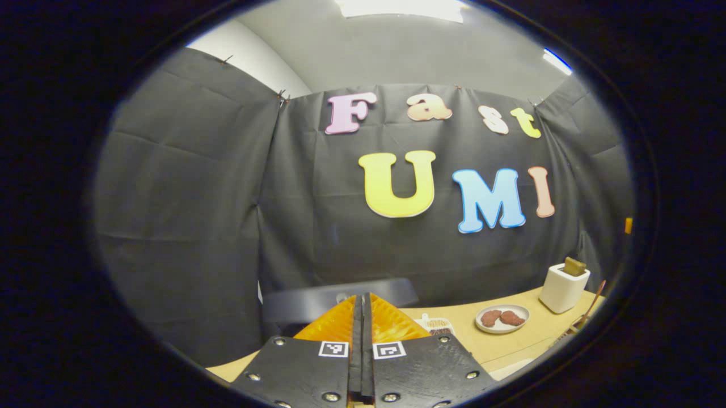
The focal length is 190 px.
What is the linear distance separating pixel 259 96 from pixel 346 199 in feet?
3.681

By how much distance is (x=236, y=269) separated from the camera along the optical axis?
2.287 feet

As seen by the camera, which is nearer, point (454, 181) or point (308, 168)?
point (454, 181)

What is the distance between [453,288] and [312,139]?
1220 mm

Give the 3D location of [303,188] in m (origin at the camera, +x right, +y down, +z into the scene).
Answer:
(-0.321, -0.103, 0.924)

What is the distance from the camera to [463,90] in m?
0.901

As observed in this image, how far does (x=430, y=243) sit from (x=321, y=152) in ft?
2.582

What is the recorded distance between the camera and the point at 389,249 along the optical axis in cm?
79.6

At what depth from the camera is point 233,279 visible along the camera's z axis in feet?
2.186

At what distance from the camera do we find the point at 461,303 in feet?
2.290

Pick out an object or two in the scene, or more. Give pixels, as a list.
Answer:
- lid (340, 298)

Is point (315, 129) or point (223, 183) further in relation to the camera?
point (315, 129)

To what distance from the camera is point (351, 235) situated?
2.733 ft

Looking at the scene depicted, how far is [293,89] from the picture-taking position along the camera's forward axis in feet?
8.436

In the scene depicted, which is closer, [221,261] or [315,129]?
[221,261]

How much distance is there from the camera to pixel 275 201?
3.011 ft

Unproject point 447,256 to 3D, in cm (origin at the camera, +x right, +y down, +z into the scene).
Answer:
(38.9, 26.9, 74.6)

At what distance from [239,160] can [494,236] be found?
4.632 feet
